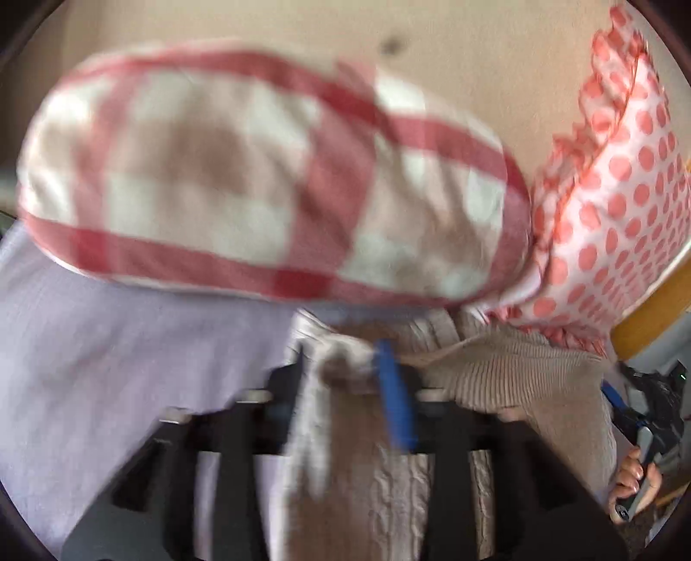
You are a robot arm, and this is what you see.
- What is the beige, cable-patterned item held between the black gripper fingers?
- A knitted garment
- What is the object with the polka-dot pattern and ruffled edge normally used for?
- It is normally used for resting or supporting the head or body.
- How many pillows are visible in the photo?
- Two pillows
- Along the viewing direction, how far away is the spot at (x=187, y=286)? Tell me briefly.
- 13.5 cm.
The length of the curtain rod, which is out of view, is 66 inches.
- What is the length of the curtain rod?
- 66 inches
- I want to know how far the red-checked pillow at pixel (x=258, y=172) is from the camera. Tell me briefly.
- It's about 10.7 cm away.
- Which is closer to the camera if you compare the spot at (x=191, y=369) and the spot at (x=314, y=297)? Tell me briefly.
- The spot at (x=191, y=369) is closest.
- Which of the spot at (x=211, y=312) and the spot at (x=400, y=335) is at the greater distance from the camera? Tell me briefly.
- The spot at (x=400, y=335) is deeper.
